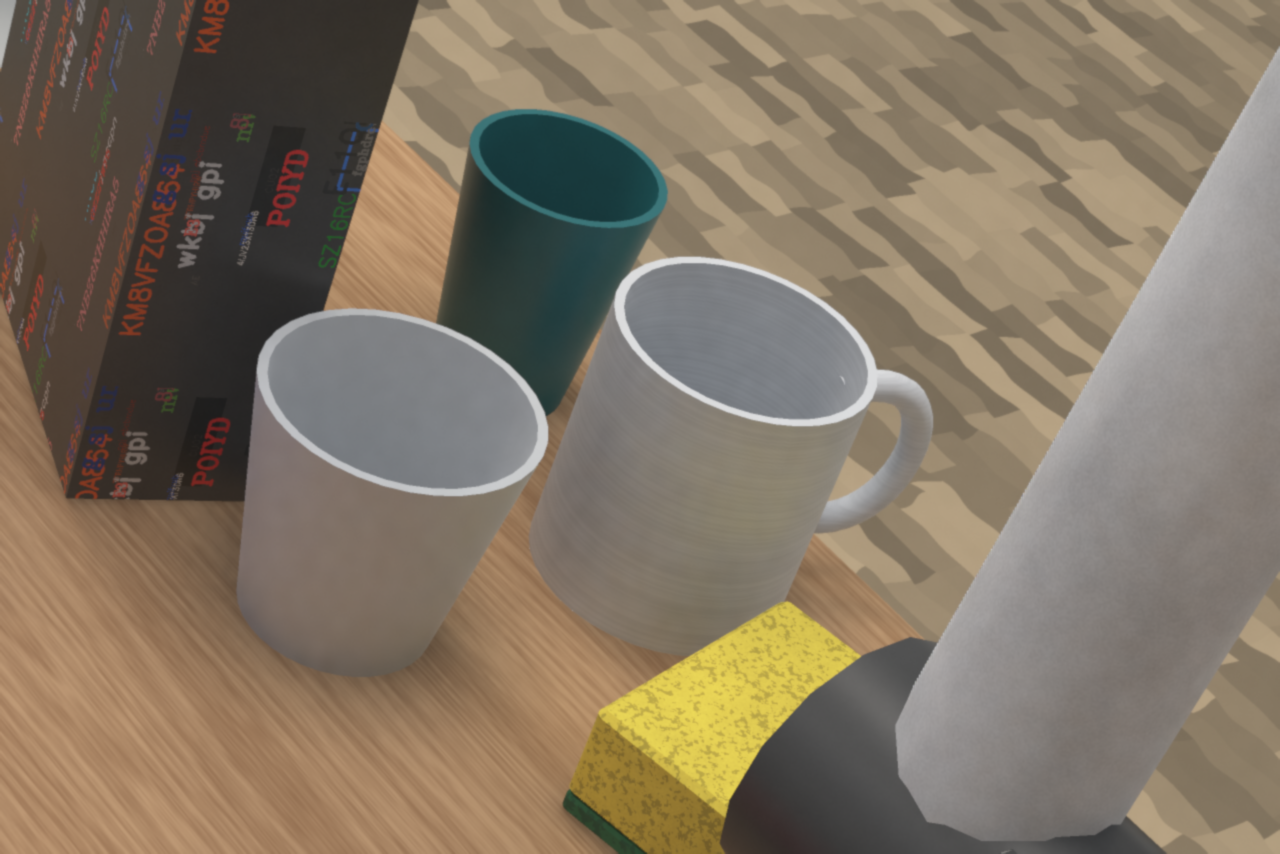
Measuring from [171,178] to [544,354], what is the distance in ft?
0.592

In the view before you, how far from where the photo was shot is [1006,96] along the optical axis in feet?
11.466

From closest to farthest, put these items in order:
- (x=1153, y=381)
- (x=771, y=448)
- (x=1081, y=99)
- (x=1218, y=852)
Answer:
(x=1153, y=381)
(x=771, y=448)
(x=1218, y=852)
(x=1081, y=99)

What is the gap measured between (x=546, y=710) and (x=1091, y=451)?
0.279 m

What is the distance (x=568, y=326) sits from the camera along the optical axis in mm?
1019

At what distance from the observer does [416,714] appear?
0.914m

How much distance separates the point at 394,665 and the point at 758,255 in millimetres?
2161

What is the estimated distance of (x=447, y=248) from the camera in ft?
3.657

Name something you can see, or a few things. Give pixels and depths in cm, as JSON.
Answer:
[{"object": "mug", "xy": [703, 478], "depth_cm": 93.3}]

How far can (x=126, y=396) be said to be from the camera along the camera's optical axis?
36.40 inches

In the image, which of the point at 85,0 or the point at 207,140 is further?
the point at 85,0

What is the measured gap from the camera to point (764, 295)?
0.990 meters

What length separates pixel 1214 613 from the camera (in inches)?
27.59

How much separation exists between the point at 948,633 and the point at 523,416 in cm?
21.5

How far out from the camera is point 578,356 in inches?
40.80

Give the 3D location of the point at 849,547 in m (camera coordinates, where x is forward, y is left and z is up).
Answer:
(2.724, -0.178, -0.103)

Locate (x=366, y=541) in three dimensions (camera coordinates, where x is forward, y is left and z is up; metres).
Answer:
(0.877, 0.075, -0.031)

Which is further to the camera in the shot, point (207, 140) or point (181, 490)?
point (181, 490)
